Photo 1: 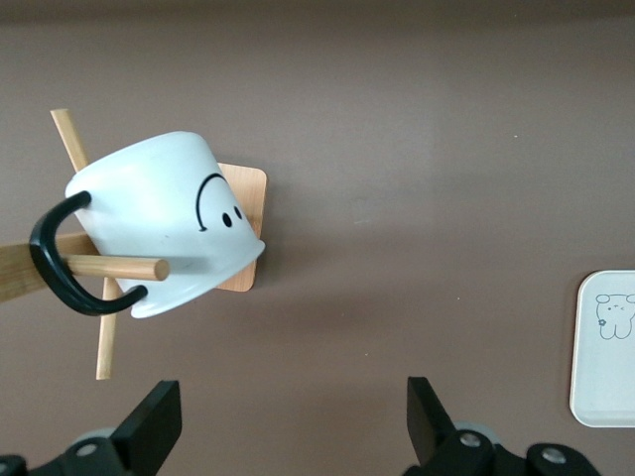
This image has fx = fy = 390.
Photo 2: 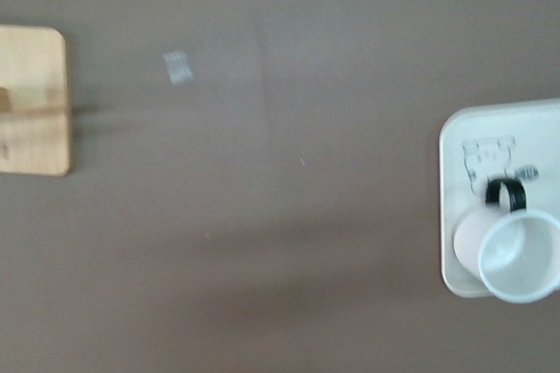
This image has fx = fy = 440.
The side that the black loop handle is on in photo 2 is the right.
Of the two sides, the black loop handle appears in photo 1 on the left.
